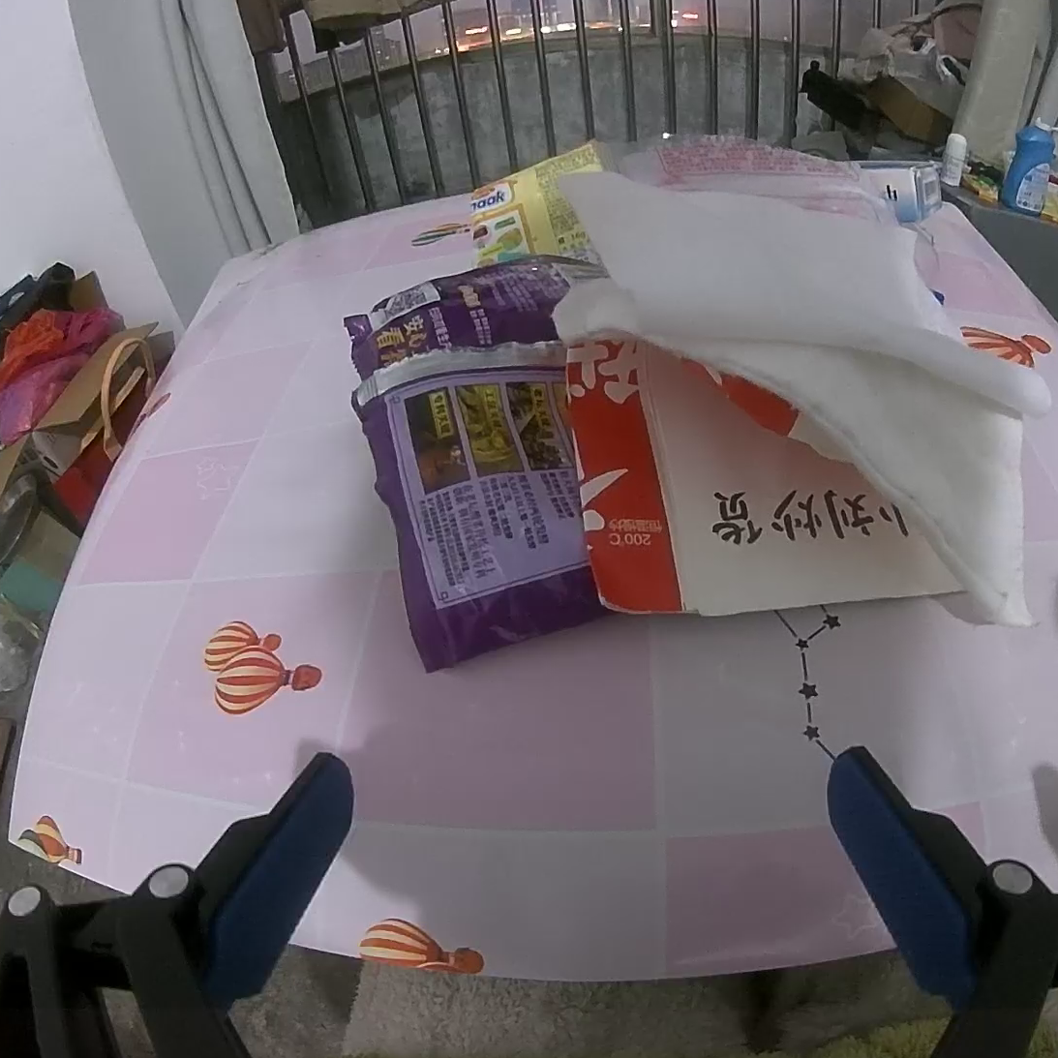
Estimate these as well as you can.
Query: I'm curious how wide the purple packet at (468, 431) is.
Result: approximately 60 mm
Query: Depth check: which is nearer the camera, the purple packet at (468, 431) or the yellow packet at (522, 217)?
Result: the purple packet
